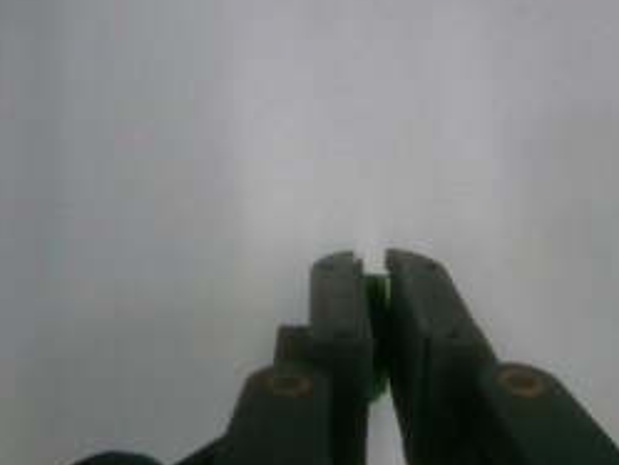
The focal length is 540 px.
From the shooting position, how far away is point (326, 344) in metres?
0.072

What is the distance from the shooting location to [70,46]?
0.473 feet

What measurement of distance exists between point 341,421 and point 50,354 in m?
0.086

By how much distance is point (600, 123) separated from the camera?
13.6cm

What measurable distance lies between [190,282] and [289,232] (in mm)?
27

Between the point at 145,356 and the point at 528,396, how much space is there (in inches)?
3.59

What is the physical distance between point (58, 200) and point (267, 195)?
52 millimetres

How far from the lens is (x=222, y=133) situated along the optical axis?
138 mm

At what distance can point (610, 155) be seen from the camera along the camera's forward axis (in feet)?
0.441

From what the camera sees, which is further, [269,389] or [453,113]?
[453,113]

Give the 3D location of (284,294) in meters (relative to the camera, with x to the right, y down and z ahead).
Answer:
(-0.006, 0.015, 0.129)

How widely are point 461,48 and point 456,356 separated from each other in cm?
9.8

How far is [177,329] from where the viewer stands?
0.421 feet

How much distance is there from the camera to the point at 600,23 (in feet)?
0.467

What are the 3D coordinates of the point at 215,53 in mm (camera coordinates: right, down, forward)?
(-24, -46, 143)

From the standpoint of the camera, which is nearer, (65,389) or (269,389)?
(269,389)

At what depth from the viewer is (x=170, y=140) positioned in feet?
0.453

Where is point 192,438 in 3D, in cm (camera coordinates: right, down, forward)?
(-2.7, 4.8, 12.3)

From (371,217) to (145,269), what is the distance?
0.056 m

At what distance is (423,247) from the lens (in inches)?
5.15
